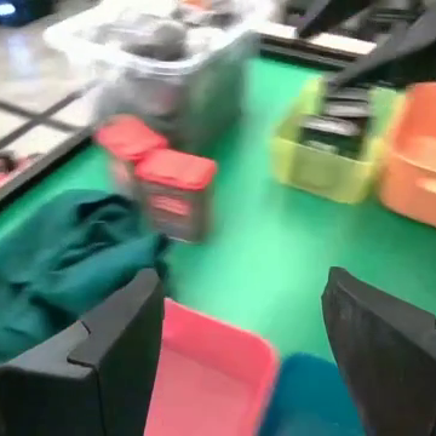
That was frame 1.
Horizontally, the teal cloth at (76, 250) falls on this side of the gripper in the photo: left
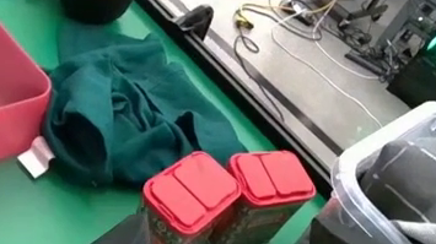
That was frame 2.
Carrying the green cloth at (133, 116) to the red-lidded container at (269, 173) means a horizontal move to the right in the frame.
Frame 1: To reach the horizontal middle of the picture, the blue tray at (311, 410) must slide left.
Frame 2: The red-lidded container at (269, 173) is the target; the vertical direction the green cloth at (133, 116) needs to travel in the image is down.
